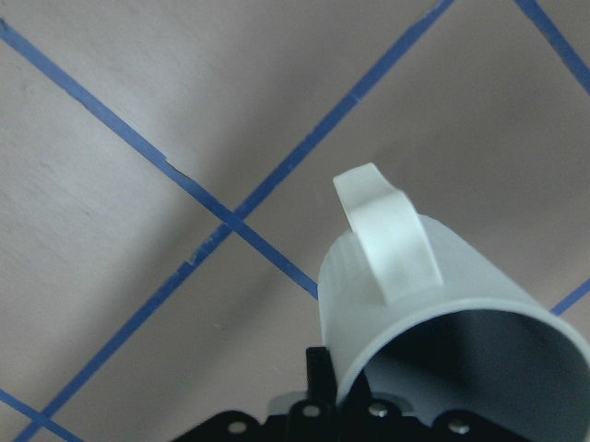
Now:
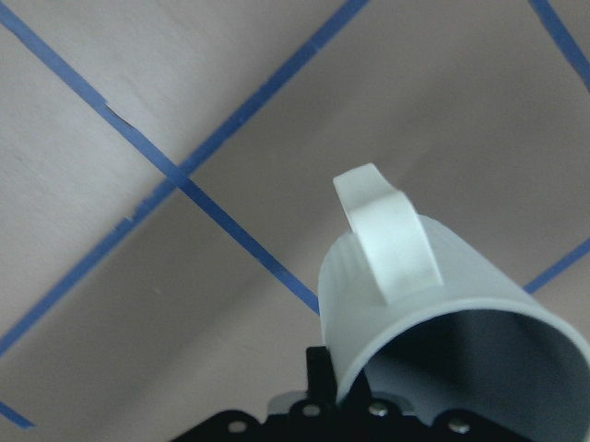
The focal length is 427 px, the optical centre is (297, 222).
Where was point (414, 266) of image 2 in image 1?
moved
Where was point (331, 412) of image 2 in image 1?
on the gripper
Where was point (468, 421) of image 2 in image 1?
on the gripper
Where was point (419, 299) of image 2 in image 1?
moved
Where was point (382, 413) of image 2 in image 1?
on the gripper
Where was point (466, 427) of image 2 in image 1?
on the gripper
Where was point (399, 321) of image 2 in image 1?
moved
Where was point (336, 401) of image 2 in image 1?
on the gripper
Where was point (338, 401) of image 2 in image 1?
on the gripper
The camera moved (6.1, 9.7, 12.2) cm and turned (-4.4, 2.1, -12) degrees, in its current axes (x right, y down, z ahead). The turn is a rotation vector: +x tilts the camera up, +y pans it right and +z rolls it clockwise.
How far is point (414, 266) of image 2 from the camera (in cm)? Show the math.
Match in image 1: it moved, so can't triangulate
Depth by eye: about 13.5 cm
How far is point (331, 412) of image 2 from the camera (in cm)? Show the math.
Match in image 1: it moves with the camera, so can't triangulate
Depth by eye: about 11.4 cm
